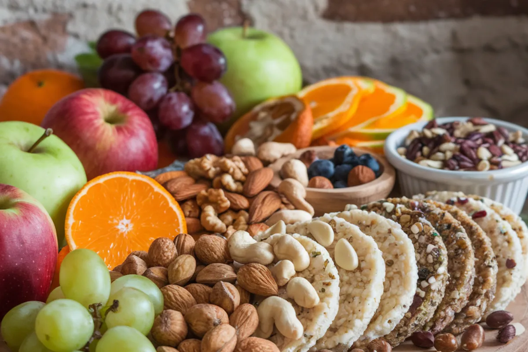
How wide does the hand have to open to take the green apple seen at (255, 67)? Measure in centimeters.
7.4 centimeters
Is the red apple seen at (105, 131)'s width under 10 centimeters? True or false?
true
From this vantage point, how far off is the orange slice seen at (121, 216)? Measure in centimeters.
50.6 centimeters
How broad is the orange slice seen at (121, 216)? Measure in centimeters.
7.4 centimeters
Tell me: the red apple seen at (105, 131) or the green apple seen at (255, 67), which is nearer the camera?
the red apple
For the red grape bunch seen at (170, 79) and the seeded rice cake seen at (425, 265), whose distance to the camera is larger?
the red grape bunch
